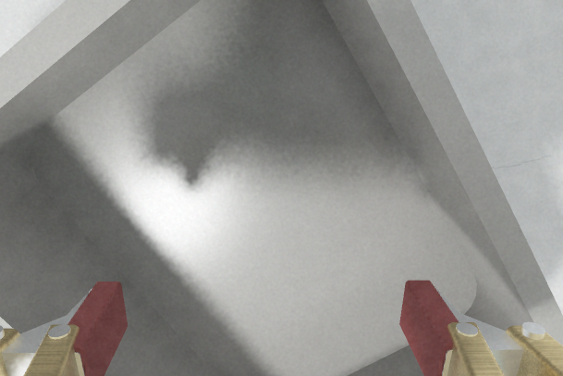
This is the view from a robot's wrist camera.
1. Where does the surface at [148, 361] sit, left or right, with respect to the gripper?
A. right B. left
B
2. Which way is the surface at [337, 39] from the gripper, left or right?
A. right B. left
A
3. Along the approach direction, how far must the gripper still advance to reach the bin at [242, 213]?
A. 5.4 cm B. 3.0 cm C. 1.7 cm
A
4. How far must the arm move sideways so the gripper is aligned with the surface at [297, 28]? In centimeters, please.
Right by 1.1 cm
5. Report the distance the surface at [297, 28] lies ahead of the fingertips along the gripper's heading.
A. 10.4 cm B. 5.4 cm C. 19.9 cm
B
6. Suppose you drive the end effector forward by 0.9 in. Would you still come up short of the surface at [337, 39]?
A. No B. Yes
B
